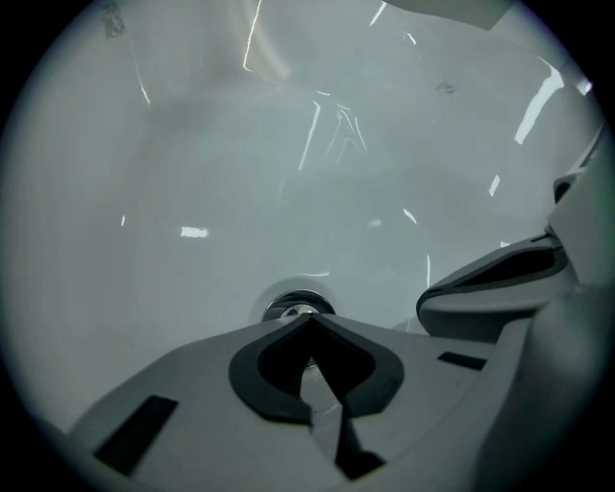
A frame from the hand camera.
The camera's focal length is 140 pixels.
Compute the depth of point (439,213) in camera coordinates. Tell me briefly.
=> 178mm or so.
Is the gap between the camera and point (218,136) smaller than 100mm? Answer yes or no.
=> no
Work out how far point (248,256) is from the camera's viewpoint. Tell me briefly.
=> I'd say 133mm.
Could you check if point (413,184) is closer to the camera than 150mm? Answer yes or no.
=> no
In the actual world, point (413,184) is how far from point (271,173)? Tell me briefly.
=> 219mm or so.
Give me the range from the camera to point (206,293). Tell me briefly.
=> Roughly 116mm.
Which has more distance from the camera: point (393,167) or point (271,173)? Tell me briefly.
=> Farther: point (393,167)
